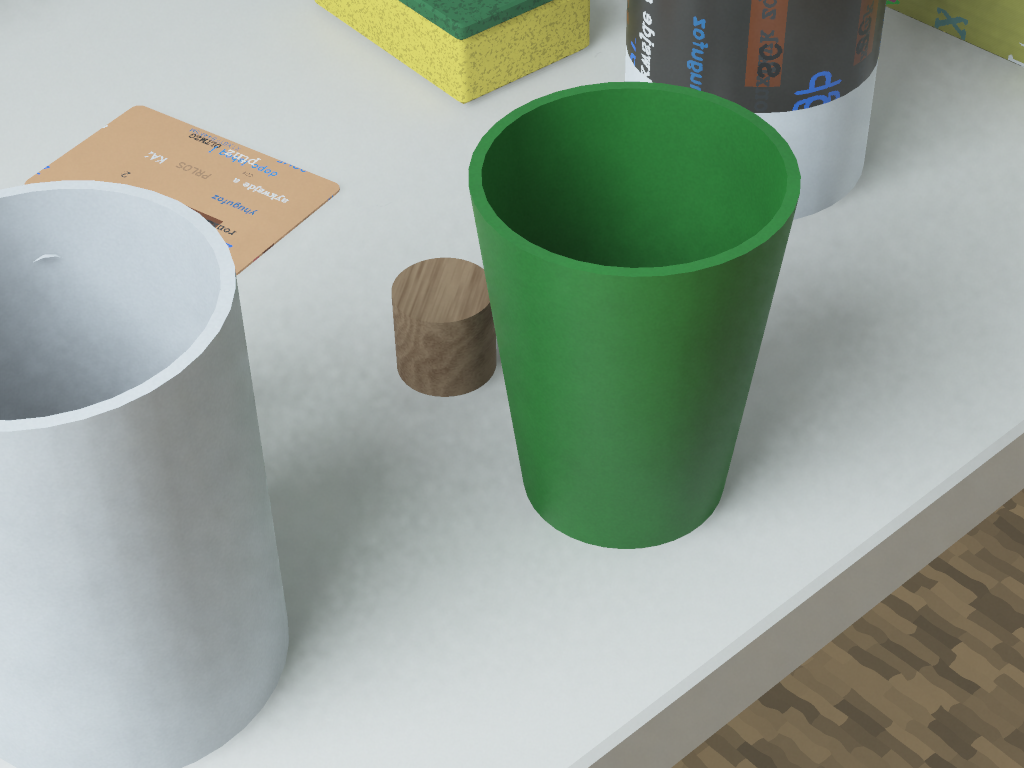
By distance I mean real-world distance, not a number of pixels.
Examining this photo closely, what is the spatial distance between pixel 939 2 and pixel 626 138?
229 millimetres

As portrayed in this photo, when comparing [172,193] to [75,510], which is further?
[172,193]

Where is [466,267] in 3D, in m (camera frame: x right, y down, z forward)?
(-0.012, -0.032, 0.500)

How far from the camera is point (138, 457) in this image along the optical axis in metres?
0.350

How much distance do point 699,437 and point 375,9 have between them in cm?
25.1

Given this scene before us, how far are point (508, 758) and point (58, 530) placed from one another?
11.8cm

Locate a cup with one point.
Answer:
(624, 340)

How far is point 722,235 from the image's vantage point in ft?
1.473

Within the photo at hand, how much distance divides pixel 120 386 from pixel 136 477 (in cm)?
8.1

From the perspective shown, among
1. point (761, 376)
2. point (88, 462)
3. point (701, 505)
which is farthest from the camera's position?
point (761, 376)

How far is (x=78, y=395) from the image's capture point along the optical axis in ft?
1.409

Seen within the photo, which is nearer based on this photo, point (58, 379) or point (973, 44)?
point (58, 379)

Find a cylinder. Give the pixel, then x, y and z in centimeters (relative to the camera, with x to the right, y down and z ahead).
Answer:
[443,327], at (-1.8, -1.5, 48.4)

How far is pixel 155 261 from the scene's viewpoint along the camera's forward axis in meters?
0.399

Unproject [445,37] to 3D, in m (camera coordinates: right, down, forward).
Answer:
(-0.021, -0.112, 0.594)

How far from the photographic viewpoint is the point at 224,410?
366 mm

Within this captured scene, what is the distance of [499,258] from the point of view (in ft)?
1.327

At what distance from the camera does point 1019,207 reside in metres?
0.560

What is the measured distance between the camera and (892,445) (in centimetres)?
48.4
